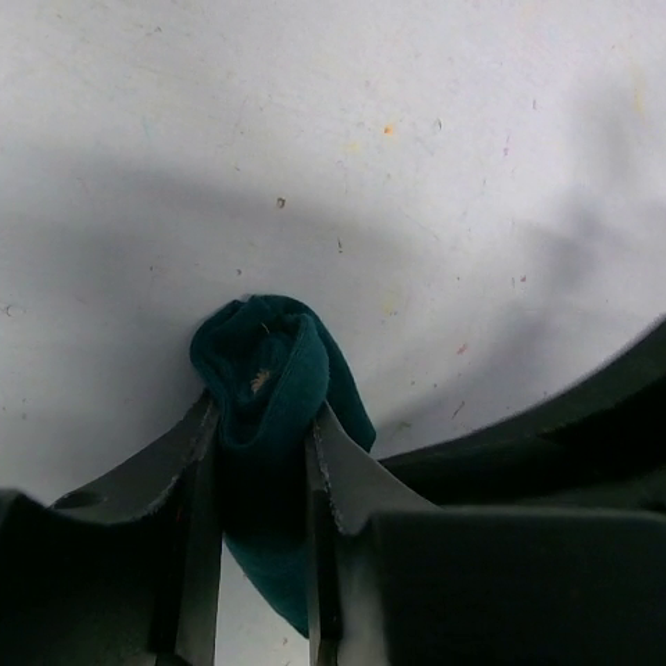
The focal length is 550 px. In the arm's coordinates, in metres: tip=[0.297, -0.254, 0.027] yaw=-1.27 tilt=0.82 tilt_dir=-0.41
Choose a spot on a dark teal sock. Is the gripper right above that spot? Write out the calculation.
Dark teal sock: pixel (267, 357)
Where the gripper would land: (236, 380)
Error right in the picture ≈ -0.001 m
Error up in the picture ≈ 0.013 m
Picture right, in the arm's axes = (cos(yaw), sin(yaw)) = (cos(-1.27), sin(-1.27)) = (0.296, -0.955)
Picture up, in the arm's axes = (-sin(yaw), cos(yaw)) = (0.955, 0.296)
Move = error right × picture right + error up × picture up = -0.001 × (0.296, -0.955) + 0.013 × (0.955, 0.296) = (0.012, 0.005) m
Goal = tip + move = (0.297, -0.254) + (0.012, 0.005) = (0.309, -0.249) m
Length of the move = √(0.012² + 0.005²) = 0.013 m
Lined up (within 0.02 m)? 0.013 < 0.02, so yes
